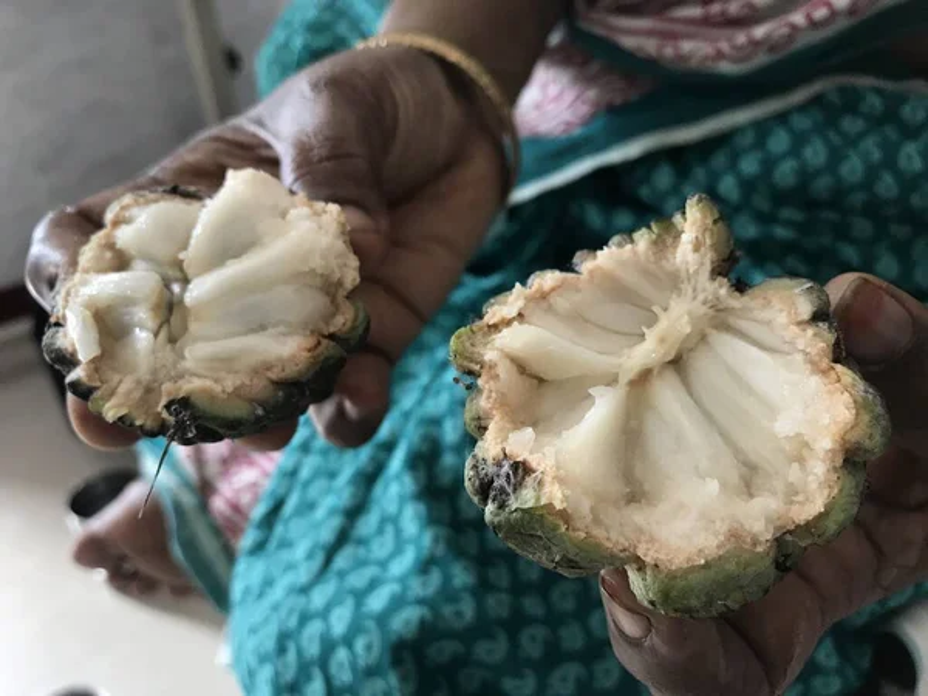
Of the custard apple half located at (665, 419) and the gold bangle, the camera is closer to the custard apple half.
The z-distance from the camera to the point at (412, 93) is 414 mm.
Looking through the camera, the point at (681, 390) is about 300 mm away.
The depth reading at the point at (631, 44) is 426 mm.
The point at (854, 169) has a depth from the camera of 399 mm.
